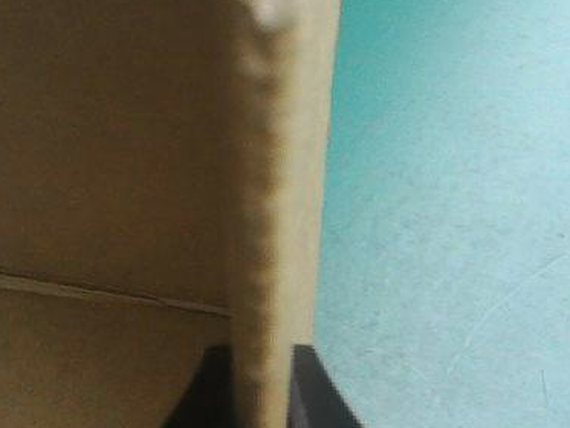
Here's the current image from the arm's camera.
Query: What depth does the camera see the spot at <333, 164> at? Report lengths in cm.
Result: ~28.1 cm.
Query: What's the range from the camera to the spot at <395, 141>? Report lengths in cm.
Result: ~28.8 cm.
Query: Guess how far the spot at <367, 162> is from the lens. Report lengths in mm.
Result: ~282 mm.
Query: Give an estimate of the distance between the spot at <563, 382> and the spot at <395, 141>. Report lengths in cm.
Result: ~10.3 cm.
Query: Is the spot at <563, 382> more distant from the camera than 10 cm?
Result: Yes.
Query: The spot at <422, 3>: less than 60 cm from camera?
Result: Yes.
